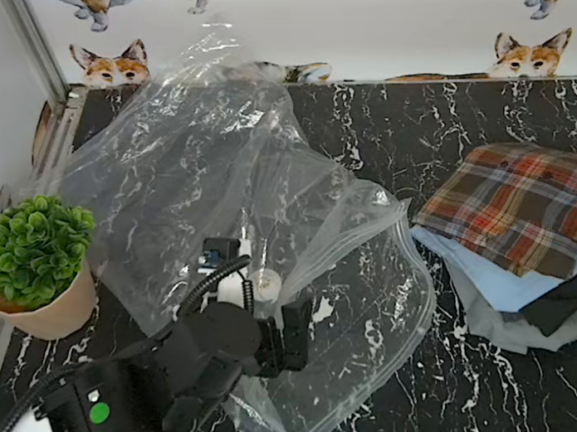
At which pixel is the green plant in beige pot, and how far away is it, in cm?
(36, 276), 82.5 cm
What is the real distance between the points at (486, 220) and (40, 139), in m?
0.858
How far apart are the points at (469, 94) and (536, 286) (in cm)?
48.6
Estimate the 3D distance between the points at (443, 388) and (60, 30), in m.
0.911
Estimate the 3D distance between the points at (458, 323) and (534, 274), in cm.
15.4
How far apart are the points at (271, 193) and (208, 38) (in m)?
0.311
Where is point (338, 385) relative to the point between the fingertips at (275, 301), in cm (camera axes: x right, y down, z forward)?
7.5, 15.6, 14.3
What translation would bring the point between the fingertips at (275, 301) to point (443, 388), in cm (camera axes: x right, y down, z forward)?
22.2, 15.6, 13.4
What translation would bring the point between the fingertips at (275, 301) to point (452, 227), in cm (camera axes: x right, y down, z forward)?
24.3, -5.9, 18.7
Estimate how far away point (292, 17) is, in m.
1.142
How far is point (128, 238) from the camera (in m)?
1.020
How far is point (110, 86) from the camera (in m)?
1.265
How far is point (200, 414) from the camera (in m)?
0.537
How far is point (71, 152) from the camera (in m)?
1.148
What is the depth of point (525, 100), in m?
1.223
